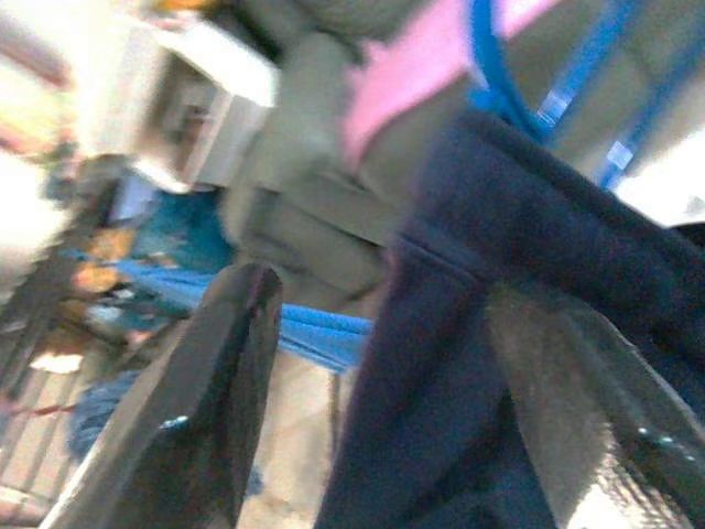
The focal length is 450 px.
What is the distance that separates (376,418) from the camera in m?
0.105

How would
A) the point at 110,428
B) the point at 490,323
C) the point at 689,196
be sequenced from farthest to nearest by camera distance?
the point at 689,196 → the point at 490,323 → the point at 110,428

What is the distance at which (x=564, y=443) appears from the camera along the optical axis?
0.070 metres

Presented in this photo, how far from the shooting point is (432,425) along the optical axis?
4.18 inches

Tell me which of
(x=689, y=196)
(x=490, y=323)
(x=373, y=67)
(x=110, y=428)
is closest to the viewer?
(x=110, y=428)

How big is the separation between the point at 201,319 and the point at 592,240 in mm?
85

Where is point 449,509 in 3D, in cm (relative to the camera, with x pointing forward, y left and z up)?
(10.8, -2.3, -6.0)

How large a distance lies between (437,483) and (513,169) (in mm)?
77

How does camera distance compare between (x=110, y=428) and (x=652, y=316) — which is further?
(x=652, y=316)

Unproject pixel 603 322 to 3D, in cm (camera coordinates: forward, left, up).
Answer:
(7.3, -4.2, -1.0)

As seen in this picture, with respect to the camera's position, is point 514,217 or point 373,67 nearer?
point 514,217

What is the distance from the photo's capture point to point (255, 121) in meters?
1.133

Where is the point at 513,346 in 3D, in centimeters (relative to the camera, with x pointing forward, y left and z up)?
(8.7, -3.2, -1.6)

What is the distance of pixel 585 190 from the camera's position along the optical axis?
0.321ft

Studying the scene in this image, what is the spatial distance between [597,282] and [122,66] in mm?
1164

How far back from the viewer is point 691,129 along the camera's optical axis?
856 millimetres

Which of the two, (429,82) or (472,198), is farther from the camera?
(429,82)

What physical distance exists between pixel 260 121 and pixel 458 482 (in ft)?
3.760

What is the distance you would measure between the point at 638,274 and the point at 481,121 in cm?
5.1

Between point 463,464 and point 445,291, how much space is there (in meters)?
0.043

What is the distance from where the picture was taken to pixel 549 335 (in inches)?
3.01

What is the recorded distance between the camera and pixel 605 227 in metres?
0.099

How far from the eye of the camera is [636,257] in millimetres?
100
